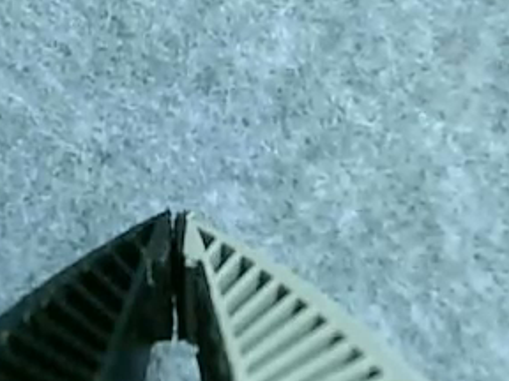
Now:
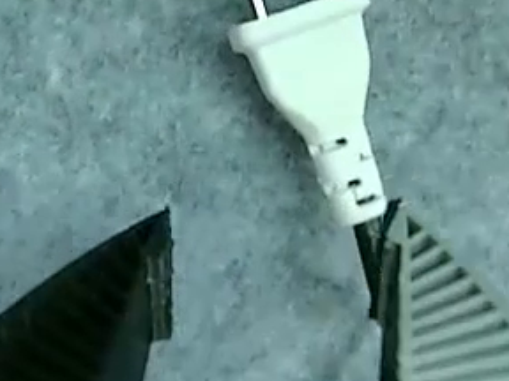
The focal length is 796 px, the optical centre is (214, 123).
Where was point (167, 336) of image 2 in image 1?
on the gripper
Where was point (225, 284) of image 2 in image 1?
out of view
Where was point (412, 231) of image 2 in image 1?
on the gripper
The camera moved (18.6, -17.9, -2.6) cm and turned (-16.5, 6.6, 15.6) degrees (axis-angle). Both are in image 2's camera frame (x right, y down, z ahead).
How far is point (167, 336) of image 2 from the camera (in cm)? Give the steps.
In image 1: it moves with the camera, so can't triangulate
Estimated depth ~ 12.0 cm
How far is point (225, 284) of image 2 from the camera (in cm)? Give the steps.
In image 1: out of view, so can't triangulate
Estimated depth ~ 15.1 cm
